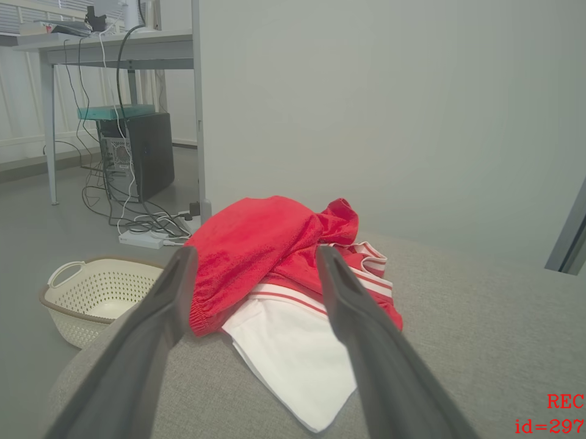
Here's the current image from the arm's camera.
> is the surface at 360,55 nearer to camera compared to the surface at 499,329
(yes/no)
No.
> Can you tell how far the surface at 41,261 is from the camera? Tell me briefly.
I'd say 100.5 cm.
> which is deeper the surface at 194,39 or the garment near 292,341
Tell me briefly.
The surface at 194,39, I'd say.
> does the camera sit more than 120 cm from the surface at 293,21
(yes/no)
No.
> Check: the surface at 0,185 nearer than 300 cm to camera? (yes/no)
Yes.
